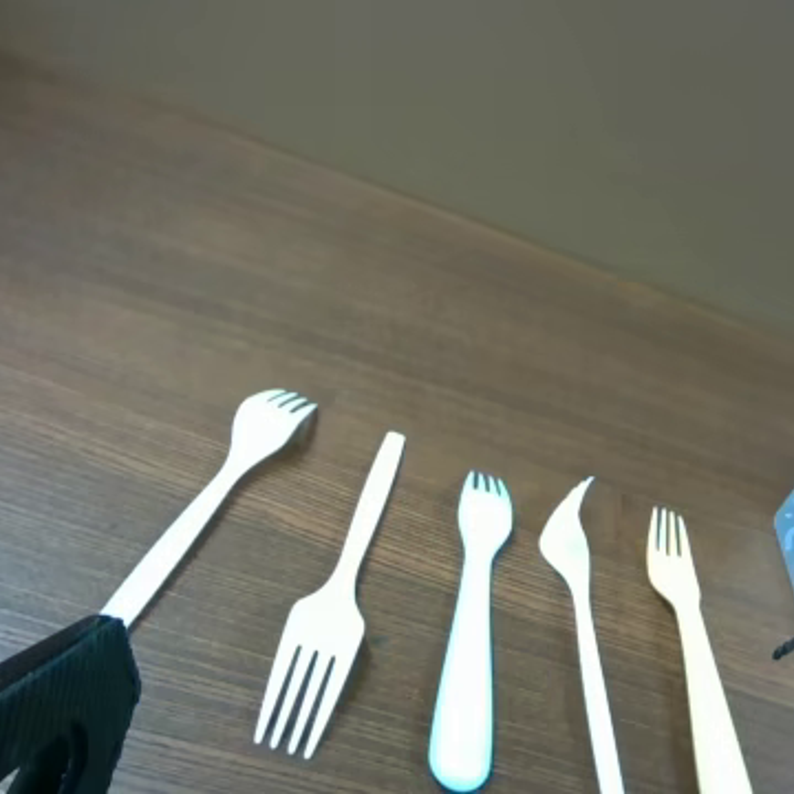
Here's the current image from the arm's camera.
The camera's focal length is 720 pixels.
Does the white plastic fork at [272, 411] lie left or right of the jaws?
left
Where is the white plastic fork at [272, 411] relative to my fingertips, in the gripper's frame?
left: 9.6 cm, down: 8.1 cm, forward: 22.7 cm
